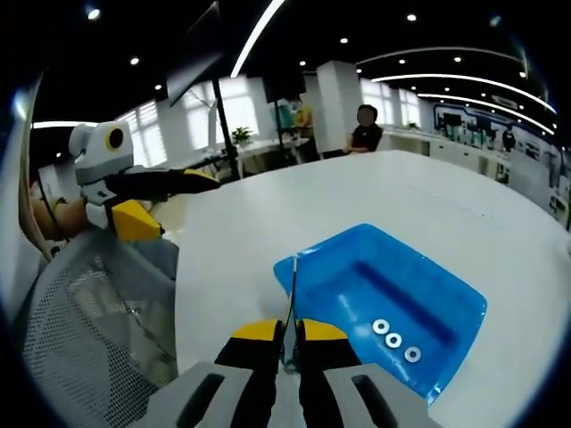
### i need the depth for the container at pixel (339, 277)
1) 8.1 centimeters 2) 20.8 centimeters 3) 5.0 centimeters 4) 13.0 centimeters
2

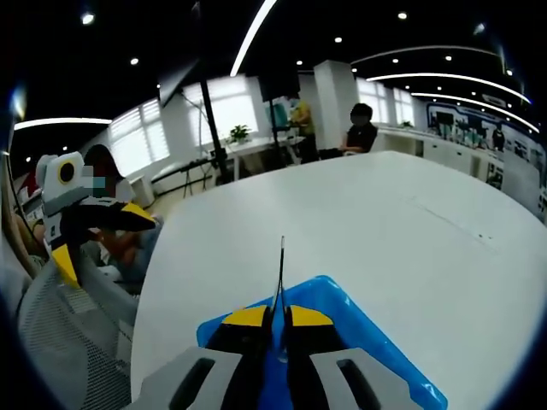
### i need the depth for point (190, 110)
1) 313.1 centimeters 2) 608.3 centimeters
1

